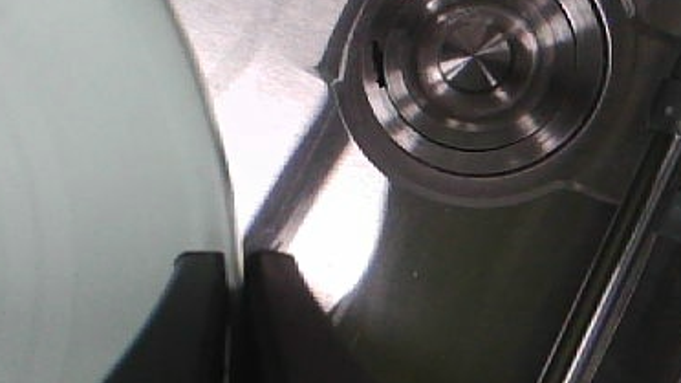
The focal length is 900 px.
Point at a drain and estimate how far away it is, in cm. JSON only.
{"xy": [478, 52], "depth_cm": 40.6}
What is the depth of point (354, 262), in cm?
40.9
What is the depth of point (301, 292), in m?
0.10
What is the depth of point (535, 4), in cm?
39.7
